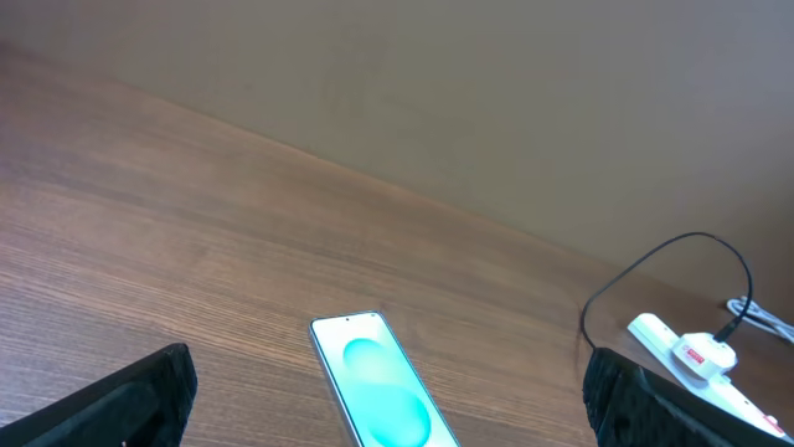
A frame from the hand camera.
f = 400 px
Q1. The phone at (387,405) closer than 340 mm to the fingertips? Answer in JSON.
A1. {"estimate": true}

